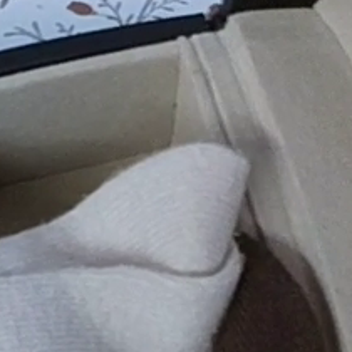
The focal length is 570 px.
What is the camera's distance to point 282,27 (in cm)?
11.2

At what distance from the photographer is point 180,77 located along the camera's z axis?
120 millimetres

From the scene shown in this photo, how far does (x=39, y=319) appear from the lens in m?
0.08

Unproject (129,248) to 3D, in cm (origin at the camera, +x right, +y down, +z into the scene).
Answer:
(-0.7, 1.1, 8.3)

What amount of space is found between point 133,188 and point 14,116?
0.05 meters

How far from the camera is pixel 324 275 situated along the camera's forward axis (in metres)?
0.09

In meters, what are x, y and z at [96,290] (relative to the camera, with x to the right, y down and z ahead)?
(-0.011, 0.016, 0.079)

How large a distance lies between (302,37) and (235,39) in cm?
1.4

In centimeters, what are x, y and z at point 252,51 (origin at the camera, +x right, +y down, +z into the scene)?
(1.5, -2.4, 10.8)

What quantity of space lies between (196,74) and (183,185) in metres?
0.03

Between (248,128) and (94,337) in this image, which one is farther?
(248,128)

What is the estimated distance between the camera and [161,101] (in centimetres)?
12.9

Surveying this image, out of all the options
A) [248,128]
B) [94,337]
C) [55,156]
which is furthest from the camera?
[55,156]

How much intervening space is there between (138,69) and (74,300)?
0.06 m

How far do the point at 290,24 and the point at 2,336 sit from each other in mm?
81

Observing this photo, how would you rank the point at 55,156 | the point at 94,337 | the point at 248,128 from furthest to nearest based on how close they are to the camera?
the point at 55,156 → the point at 248,128 → the point at 94,337

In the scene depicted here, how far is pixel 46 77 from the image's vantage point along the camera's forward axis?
11.1cm

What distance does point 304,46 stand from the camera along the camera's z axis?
0.11 m

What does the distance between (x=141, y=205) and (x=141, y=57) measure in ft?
0.13

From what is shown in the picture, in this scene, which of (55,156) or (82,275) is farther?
(55,156)

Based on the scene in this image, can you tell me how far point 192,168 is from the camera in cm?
8.5

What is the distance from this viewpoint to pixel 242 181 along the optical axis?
0.09 meters

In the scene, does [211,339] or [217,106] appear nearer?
[211,339]
